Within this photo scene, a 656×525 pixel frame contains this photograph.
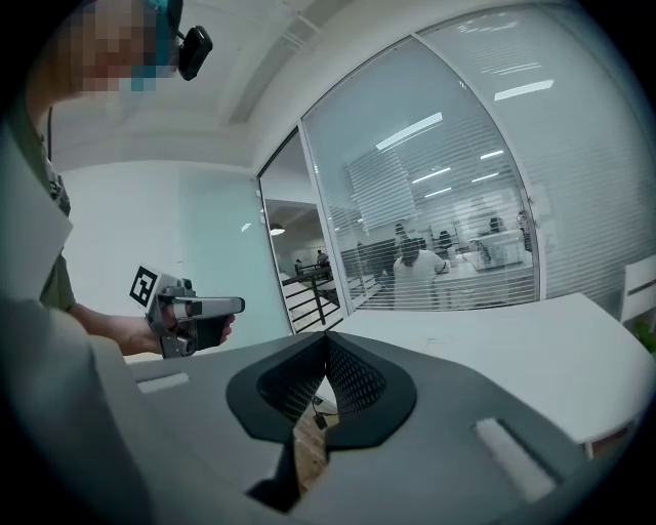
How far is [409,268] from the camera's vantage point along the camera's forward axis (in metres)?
0.740

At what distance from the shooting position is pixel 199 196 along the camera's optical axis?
3.965ft

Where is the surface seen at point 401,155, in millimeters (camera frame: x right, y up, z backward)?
(361, 514, -651)

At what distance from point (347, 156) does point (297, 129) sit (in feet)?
2.168

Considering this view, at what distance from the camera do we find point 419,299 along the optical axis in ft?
2.373

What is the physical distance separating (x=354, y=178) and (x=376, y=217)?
0.904 ft

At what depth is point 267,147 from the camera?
1303 millimetres

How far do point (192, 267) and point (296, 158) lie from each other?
4.957 ft

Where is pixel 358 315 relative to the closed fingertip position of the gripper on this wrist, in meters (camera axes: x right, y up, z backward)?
(0.184, -0.294, -0.793)

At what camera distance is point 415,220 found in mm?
684

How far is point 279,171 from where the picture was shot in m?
1.644

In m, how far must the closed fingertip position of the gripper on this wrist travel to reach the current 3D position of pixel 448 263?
0.749

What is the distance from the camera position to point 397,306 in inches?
31.86

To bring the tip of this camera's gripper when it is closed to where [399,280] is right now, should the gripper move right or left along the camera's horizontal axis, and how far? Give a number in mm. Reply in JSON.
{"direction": "right", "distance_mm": 384}

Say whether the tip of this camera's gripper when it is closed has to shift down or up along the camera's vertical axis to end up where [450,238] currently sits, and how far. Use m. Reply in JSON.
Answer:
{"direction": "up", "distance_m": 0.141}

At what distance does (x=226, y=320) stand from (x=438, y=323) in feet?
2.510

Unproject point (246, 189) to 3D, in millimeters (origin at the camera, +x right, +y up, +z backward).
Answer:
(-926, 774, -1537)

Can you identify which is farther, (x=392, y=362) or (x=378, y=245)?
(x=378, y=245)

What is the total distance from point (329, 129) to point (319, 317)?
240.0cm

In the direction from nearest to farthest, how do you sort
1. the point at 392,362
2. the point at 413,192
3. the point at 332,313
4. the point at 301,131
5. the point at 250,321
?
the point at 392,362 → the point at 413,192 → the point at 301,131 → the point at 250,321 → the point at 332,313

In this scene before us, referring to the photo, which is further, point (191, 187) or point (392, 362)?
point (191, 187)

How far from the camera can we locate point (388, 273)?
0.822m

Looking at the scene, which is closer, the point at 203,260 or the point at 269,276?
the point at 203,260

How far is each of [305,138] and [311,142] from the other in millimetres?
55

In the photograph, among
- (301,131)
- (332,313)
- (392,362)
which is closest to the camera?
(392,362)

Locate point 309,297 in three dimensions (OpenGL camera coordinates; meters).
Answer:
(-0.326, -0.648, -2.468)

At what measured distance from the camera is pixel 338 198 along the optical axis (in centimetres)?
94.8
